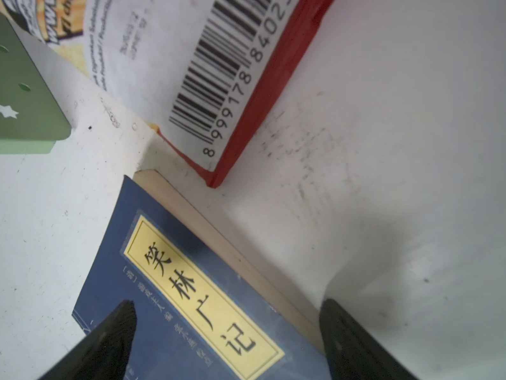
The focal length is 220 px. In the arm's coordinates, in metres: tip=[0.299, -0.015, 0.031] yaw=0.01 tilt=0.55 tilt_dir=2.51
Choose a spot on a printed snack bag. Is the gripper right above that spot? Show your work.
Printed snack bag: pixel (171, 49)
Spot straight below the gripper: (227, 307)
Gap right in the picture ≈ -0.016 m
Gap up in the picture ≈ 0.098 m
Picture right, in the arm's axes = (cos(yaw), sin(yaw)) = (cos(0.01), sin(0.01)) = (1.000, 0.010)
Picture up, in the arm's axes = (-sin(yaw), cos(yaw)) = (-0.010, 1.000)
Move = gap right × picture right + gap up × picture up = -0.016 × (1.000, 0.010) + 0.098 × (-0.010, 1.000) = (-0.017, 0.098) m
Goal = tip + move = (0.299, -0.015) + (-0.017, 0.098) = (0.282, 0.083) m
Length of the move = √((-0.017)² + 0.098²) = 0.099 m
Lined up (within 0.02 m)? 0.099 ≥ 0.02, so no
